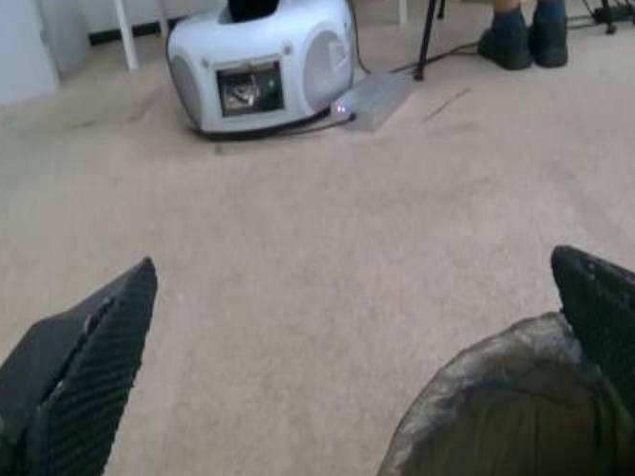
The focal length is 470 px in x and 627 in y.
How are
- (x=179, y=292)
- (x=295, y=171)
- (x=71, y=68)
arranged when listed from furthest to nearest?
(x=71, y=68)
(x=295, y=171)
(x=179, y=292)

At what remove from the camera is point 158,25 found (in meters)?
1.88

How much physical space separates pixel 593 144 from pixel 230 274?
2.436ft

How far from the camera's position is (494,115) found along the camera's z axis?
107.3cm

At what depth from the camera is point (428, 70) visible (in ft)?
4.33

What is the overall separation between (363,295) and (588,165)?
512 millimetres

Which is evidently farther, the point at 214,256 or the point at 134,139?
the point at 134,139

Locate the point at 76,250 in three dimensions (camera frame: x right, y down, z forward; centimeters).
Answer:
(-42.5, 1.7, 80.8)

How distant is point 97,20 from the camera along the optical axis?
1818 millimetres

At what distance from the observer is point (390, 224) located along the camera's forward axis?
2.632 ft

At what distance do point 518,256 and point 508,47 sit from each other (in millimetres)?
703

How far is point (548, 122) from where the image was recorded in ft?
3.35

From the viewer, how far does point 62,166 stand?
41.92 inches

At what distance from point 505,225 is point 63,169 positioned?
945 millimetres

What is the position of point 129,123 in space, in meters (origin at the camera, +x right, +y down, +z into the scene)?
(-0.498, -0.228, 1.224)

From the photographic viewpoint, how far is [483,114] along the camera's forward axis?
1.08 m

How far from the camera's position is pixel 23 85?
1.44 m

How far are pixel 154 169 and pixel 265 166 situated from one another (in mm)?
250

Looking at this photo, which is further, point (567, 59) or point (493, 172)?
point (567, 59)

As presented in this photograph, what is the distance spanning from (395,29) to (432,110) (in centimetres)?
61.8

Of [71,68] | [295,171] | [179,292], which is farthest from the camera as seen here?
[71,68]

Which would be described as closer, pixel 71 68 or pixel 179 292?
pixel 179 292

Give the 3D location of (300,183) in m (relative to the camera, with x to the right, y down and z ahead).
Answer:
(-0.034, -0.080, 0.926)
